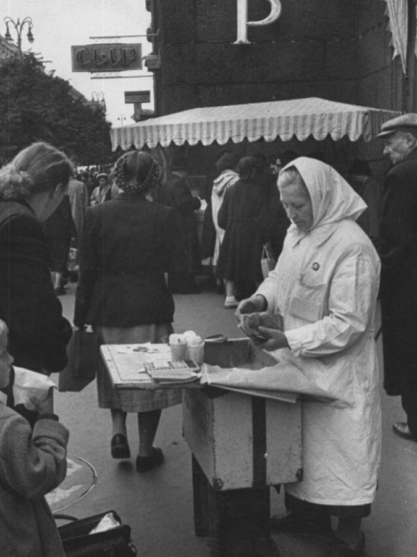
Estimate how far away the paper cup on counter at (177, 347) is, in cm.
359.4
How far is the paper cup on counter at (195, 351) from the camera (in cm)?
362.3
